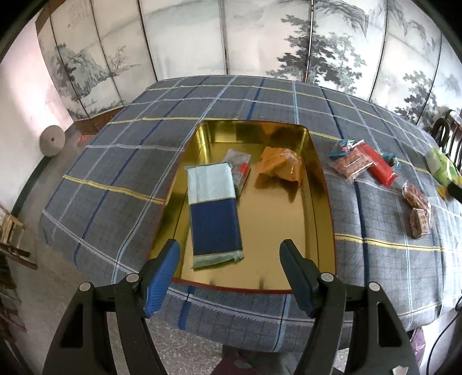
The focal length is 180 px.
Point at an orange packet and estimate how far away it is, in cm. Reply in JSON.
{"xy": [281, 164], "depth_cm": 23.2}
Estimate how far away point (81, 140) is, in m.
1.597
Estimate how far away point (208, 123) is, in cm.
26.9
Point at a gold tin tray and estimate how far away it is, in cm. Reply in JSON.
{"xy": [320, 219], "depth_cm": 19.0}
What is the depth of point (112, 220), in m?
0.230
